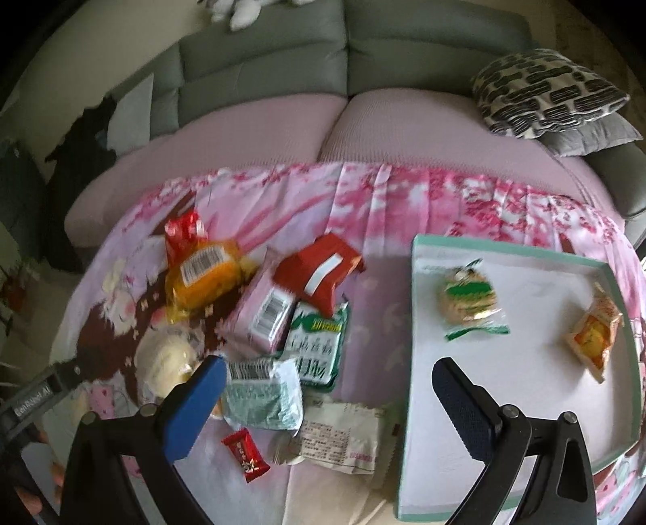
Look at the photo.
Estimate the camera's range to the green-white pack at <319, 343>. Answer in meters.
0.177 m
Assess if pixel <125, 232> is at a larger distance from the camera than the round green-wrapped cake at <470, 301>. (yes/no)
yes
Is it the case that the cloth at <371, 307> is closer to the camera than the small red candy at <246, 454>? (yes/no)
no
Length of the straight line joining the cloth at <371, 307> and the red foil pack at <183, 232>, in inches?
8.5 in
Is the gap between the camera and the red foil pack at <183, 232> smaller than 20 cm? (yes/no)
no
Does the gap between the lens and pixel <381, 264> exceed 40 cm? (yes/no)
no
